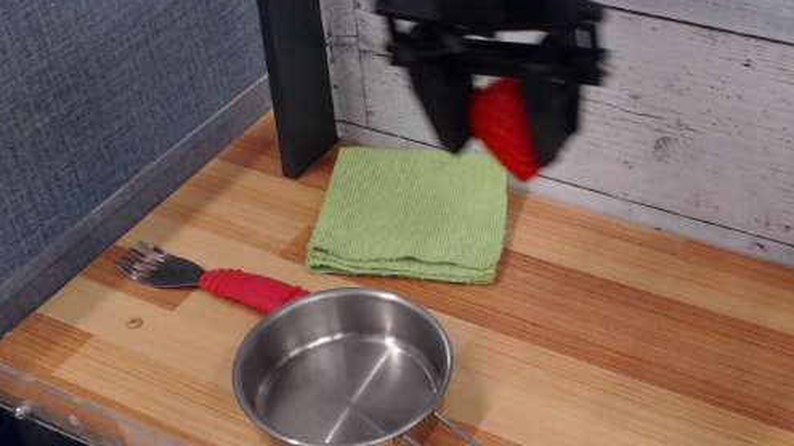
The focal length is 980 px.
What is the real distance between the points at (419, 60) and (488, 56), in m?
0.029
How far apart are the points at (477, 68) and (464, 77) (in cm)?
2.5
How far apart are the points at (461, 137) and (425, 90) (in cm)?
3.1
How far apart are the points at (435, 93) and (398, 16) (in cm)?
3.4
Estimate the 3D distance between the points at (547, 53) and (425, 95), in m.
0.062
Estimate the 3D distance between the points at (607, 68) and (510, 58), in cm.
3.9
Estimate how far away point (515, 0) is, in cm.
37.7
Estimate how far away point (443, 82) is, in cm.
41.1
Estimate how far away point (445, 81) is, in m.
0.412
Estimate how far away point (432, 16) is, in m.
0.386
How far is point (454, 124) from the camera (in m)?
0.427
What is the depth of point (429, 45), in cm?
40.3
